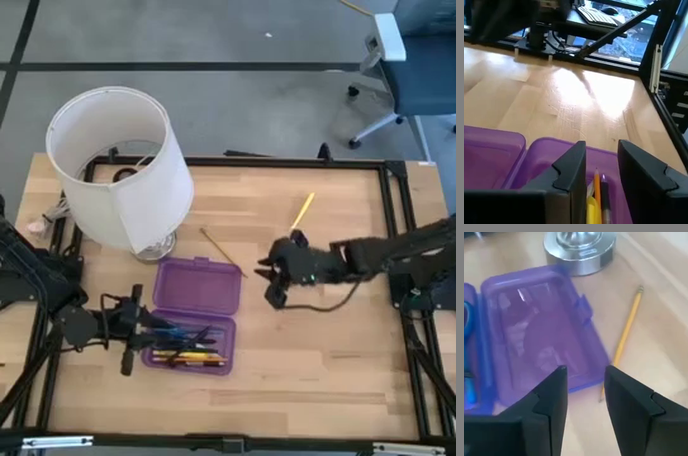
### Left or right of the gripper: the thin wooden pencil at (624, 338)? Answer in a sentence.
I'd say right.

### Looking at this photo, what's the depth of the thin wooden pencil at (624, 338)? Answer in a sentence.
I'd estimate 10.3 in.

